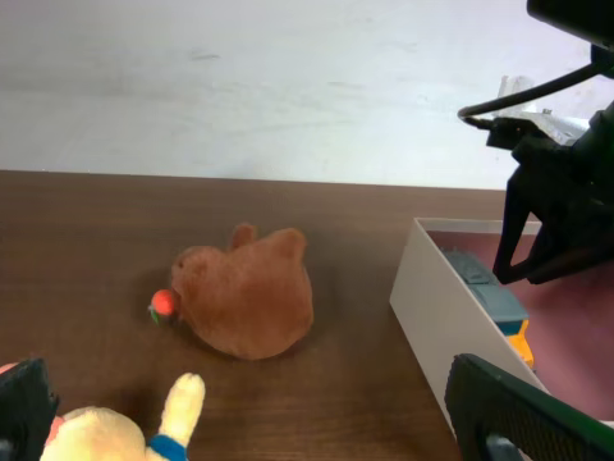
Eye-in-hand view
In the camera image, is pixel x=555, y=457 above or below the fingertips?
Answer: Below
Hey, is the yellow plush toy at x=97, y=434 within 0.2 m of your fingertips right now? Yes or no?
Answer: Yes
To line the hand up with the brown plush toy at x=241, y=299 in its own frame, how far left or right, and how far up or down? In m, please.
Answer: 0.009 m to the left, 0.102 m down
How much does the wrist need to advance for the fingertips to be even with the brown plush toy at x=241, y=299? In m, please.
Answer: 0.175 m
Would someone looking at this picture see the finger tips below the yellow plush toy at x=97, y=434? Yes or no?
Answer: No
